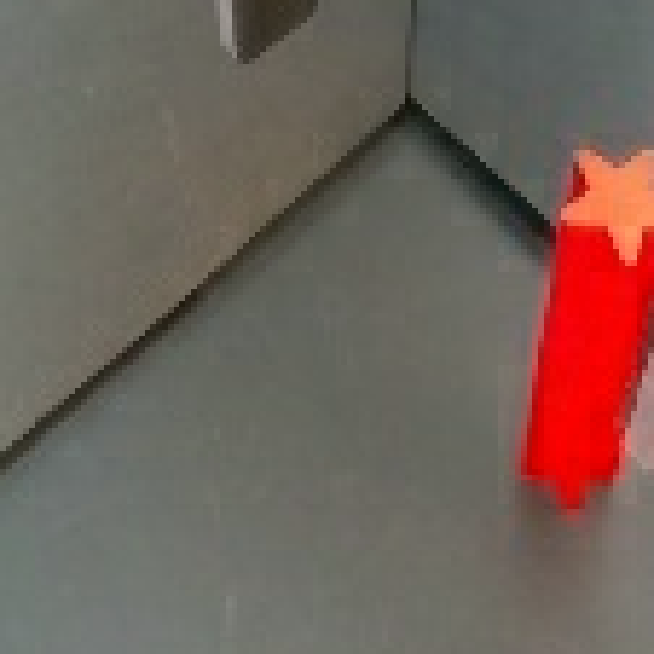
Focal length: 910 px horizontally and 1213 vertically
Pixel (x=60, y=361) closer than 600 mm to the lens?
Yes
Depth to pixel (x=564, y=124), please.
Approximately 367 mm
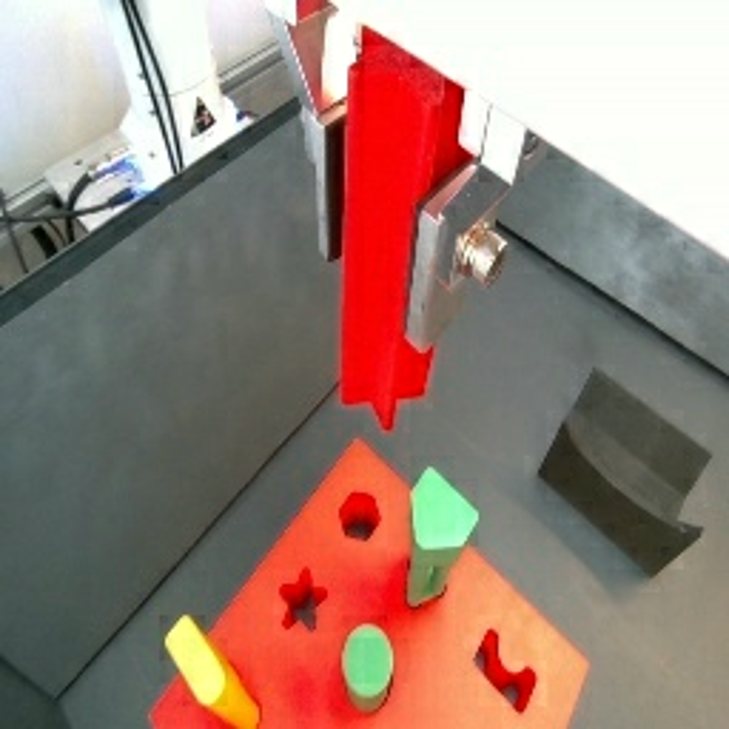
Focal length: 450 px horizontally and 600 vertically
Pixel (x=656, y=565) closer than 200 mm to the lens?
No
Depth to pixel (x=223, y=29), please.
Approximately 887 mm
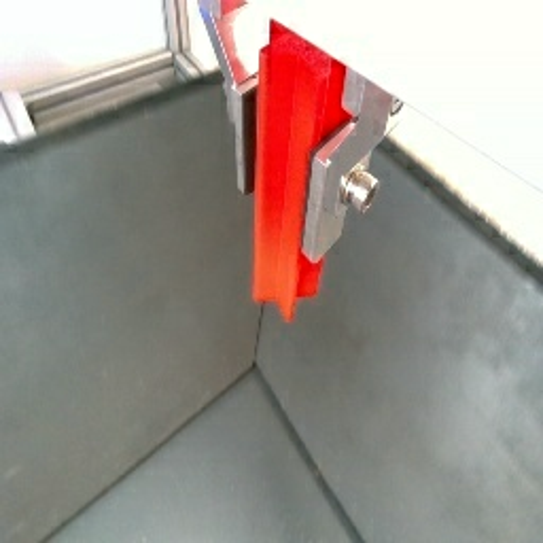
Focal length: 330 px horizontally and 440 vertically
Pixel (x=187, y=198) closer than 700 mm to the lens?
Yes
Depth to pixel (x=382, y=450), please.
Approximately 271 mm
